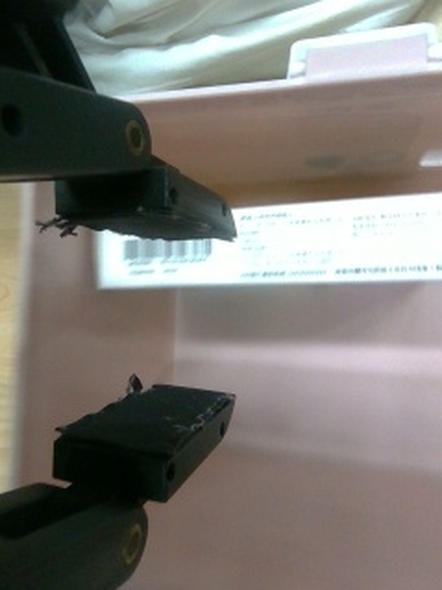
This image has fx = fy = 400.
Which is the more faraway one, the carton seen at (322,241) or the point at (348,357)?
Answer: The point at (348,357).
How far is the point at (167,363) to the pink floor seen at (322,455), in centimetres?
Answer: About 10.4 centimetres.
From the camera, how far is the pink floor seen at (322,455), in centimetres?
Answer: About 22.5 centimetres.
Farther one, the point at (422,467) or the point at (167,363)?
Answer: The point at (167,363).
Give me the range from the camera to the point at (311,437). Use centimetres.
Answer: About 22.7 centimetres.
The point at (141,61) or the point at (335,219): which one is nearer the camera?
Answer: The point at (335,219).
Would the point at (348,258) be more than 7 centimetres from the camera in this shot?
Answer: Yep.
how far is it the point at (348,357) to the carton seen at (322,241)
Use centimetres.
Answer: About 10.7 centimetres.
